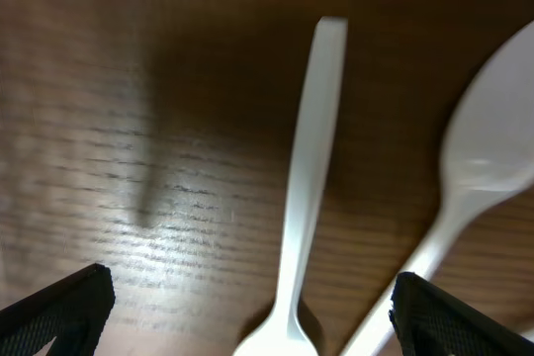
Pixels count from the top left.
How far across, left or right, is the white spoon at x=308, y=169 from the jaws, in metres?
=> right: 0.019 m
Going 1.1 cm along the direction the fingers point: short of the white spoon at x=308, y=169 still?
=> yep
